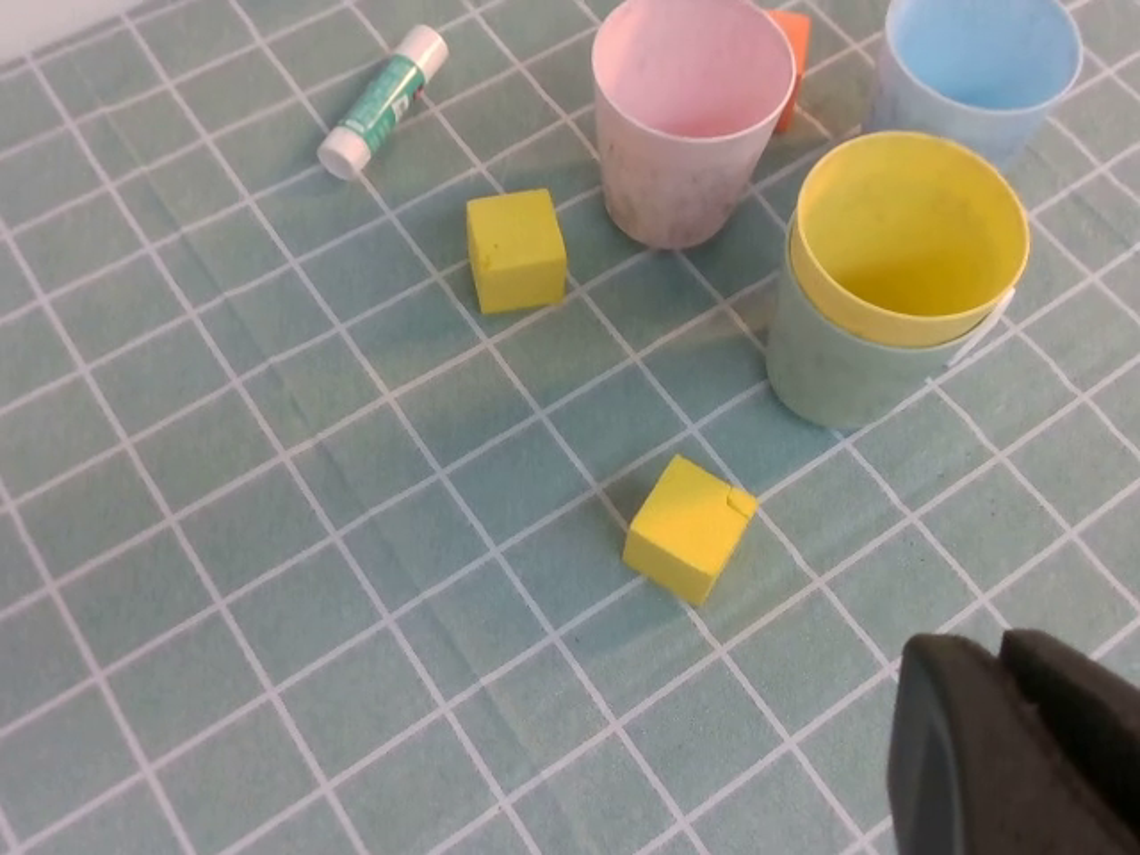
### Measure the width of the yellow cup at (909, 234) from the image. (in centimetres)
7.8 cm

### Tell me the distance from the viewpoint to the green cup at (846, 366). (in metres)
0.382 m

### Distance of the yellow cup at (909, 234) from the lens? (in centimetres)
41.6 cm

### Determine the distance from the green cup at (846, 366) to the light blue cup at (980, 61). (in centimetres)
17.3 cm

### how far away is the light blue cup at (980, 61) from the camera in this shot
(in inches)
18.1 in

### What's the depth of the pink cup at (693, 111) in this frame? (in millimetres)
465 mm

